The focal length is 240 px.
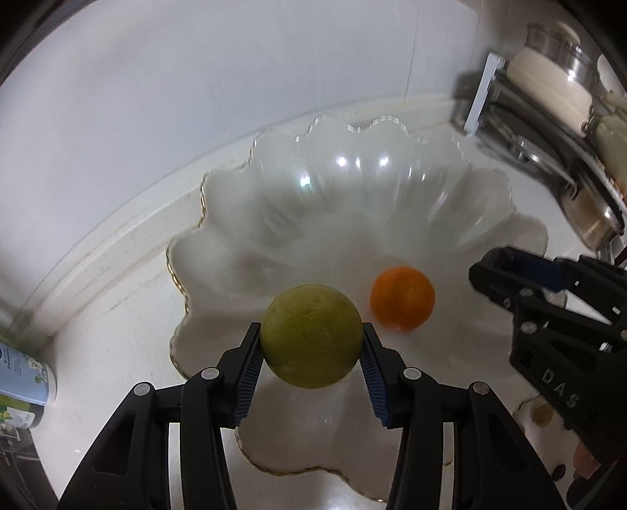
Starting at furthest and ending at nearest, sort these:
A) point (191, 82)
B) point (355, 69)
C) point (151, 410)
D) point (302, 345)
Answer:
point (355, 69) → point (191, 82) → point (302, 345) → point (151, 410)

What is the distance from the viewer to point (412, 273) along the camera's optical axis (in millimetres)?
149

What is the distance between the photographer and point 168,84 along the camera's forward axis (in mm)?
117

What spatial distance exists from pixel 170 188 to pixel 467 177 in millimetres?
278

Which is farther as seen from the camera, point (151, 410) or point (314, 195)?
point (314, 195)

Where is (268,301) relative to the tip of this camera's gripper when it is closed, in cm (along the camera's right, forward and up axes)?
(-3.1, 4.2, 0.9)

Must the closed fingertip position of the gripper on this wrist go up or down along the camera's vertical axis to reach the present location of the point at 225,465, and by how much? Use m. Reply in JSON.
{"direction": "down", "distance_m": 0.017}

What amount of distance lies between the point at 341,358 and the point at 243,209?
0.14 meters

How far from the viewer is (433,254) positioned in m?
0.19

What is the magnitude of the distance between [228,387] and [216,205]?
0.423 ft

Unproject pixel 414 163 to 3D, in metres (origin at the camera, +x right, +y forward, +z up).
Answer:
(0.100, 0.202, 0.099)

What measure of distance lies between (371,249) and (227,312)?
0.413ft

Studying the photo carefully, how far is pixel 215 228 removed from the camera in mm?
158

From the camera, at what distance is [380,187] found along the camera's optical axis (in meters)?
0.22

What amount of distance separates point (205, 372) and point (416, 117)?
38.7 centimetres

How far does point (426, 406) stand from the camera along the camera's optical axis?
0.06 metres

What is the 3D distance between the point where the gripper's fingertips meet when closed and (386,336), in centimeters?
6.6

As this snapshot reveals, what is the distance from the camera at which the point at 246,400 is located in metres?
0.07

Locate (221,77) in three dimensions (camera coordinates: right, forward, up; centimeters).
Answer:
(-7.1, 13.8, 15.0)

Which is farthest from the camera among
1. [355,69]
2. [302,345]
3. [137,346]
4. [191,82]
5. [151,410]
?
[355,69]

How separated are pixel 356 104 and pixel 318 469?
32.7cm

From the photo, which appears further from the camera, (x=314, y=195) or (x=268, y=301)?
(x=314, y=195)

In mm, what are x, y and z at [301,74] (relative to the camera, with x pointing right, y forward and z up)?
(-9, 173, 178)

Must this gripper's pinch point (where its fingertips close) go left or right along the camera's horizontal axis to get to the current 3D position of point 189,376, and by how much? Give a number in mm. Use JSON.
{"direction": "left", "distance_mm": 58}

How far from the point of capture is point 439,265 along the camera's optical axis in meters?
0.19

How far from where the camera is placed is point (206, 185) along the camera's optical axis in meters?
0.15

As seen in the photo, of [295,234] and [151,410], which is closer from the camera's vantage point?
[151,410]
